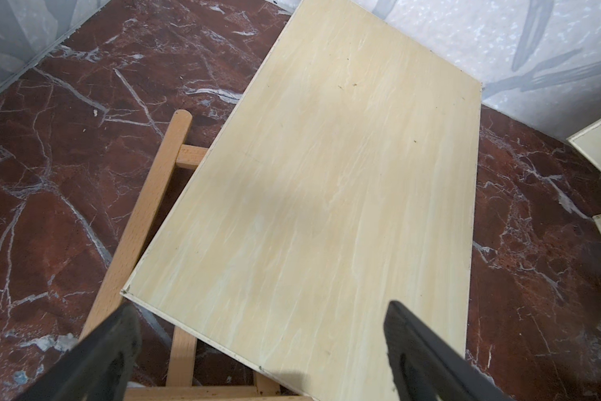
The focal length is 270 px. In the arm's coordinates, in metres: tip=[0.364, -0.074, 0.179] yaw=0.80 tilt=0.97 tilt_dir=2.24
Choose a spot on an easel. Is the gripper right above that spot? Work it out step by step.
Easel: at (174, 155)
Spot straight below the gripper: (228, 316)
Offset right in the image ≈ -0.059 m
Offset up in the image ≈ 0.127 m
Image right, in the arm's axes = (cos(yaw), sin(yaw)) = (cos(0.80), sin(0.80)) = (0.697, 0.717)
Image up, in the arm's axes = (-sin(yaw), cos(yaw)) = (-0.717, 0.697)
Move = offset right × image right + offset up × image up = -0.059 × (0.697, 0.717) + 0.127 × (-0.717, 0.697) = (-0.132, 0.046) m
New position = tip + move = (0.364, -0.074) + (-0.132, 0.046) = (0.232, -0.028) m
Distance to move = √((-0.132)² + 0.046²) = 0.140 m
Lined up (within 0.02 m)? 0.140 ≥ 0.02, so no
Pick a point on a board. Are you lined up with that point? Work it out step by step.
Board: at (317, 222)
Spot straight below the gripper: (228, 316)
Offset right in the image ≈ 0.082 m
Offset up in the image ≈ 0.074 m
Image right, in the arm's axes = (cos(yaw), sin(yaw)) = (cos(0.80), sin(0.80)) = (0.697, 0.717)
Image up, in the arm's axes = (-sin(yaw), cos(yaw)) = (-0.717, 0.697)
Move = offset right × image right + offset up × image up = 0.082 × (0.697, 0.717) + 0.074 × (-0.717, 0.697) = (0.004, 0.110) m
New position = tip + move = (0.364, -0.074) + (0.004, 0.110) = (0.368, 0.036) m
Distance to move = √(0.004² + 0.110²) = 0.110 m
Lined up (within 0.02 m)? 0.110 ≥ 0.02, so no
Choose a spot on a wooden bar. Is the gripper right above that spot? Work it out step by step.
Wooden bar: at (107, 302)
Spot straight below the gripper: (228, 316)
Offset right in the image ≈ -0.093 m
Offset up in the image ≈ 0.009 m
Image right, in the arm's axes = (cos(yaw), sin(yaw)) = (cos(0.80), sin(0.80)) = (0.697, 0.717)
Image up, in the arm's axes = (-sin(yaw), cos(yaw)) = (-0.717, 0.697)
Move = offset right × image right + offset up × image up = -0.093 × (0.697, 0.717) + 0.009 × (-0.717, 0.697) = (-0.071, -0.060) m
New position = tip + move = (0.364, -0.074) + (-0.071, -0.060) = (0.293, -0.134) m
Distance to move = √((-0.071)² + (-0.060)²) = 0.093 m
Lined up (within 0.02 m)? 0.093 ≥ 0.02, so no
